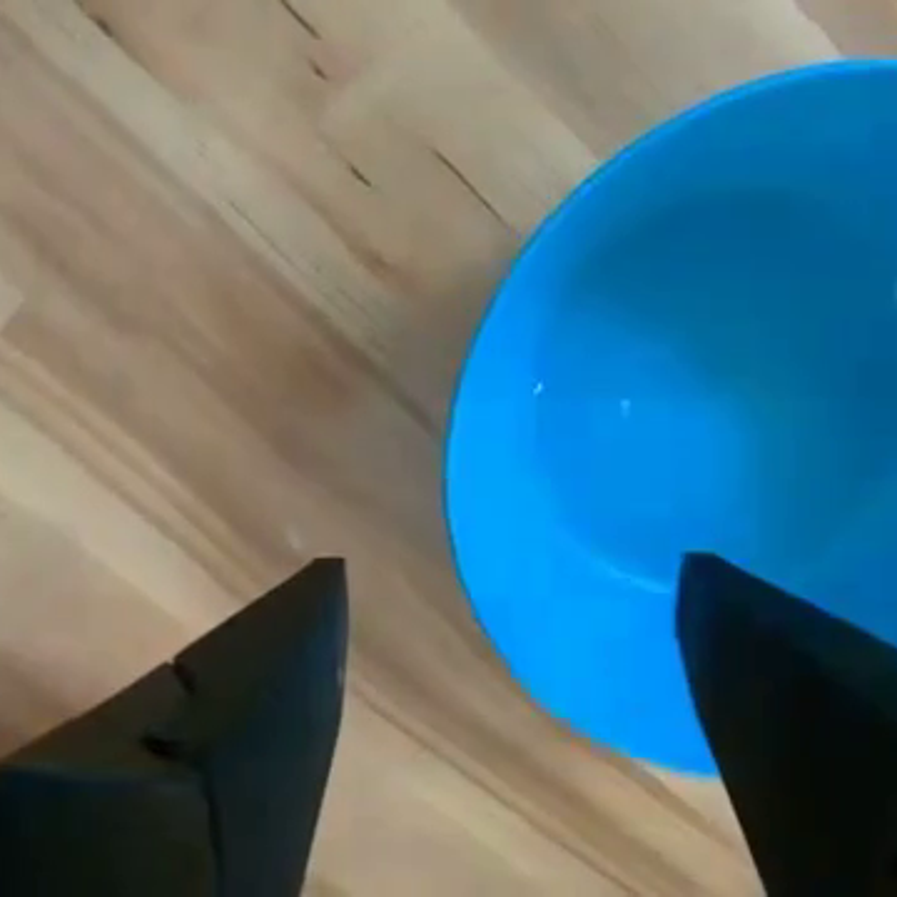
| sideways and up-down fingertip shift to the solid blue mini bowl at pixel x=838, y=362 (inches; positive means right and up) | [+2.9, +0.5] |
